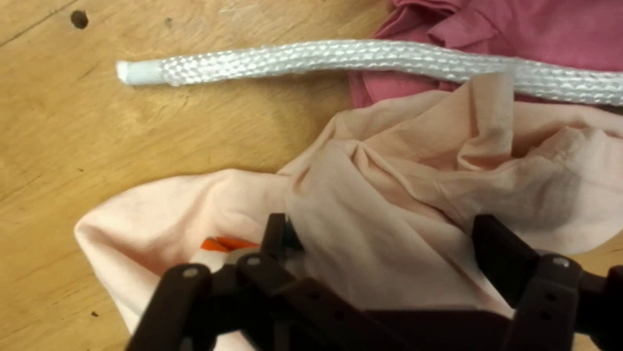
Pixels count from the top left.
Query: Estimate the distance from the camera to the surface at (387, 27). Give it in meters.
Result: 0.179 m.
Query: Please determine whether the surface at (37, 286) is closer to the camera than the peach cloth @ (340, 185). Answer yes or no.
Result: No.
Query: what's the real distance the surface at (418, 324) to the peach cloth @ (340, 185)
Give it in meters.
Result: 0.070 m.
